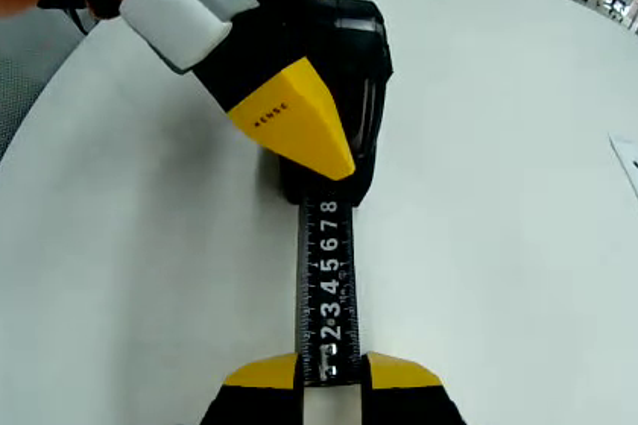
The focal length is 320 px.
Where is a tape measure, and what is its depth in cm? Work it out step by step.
Location: (327, 328)
Edges: (298, 292), (354, 292)
Apparent size = 354 - 298 = 56 px
Physical size ≈ 2.2 cm
Depth = focal length × physical size / apparent size = 320 × 2.2 / 56 = 12.6 cm
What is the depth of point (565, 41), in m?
0.312
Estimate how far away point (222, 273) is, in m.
0.145
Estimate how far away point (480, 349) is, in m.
0.129
